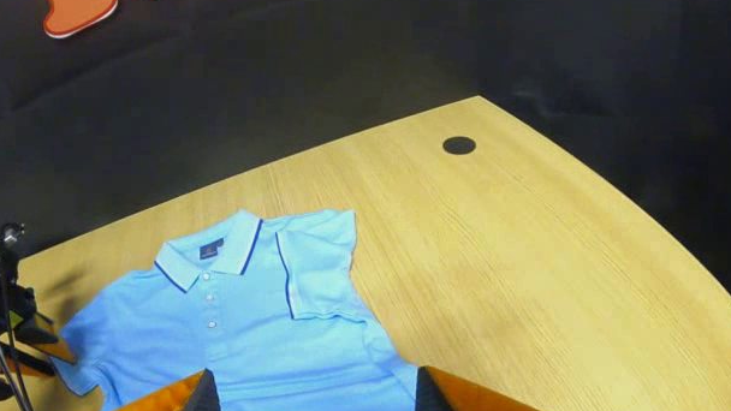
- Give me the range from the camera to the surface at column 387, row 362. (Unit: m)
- 0.332 m.
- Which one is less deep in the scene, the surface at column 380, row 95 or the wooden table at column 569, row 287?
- The wooden table at column 569, row 287.
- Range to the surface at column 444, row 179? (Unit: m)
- 0.535 m.
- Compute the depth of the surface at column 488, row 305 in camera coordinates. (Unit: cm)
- 37.0 cm.
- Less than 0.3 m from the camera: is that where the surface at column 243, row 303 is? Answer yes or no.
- No.
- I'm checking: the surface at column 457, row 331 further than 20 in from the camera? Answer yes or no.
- No.
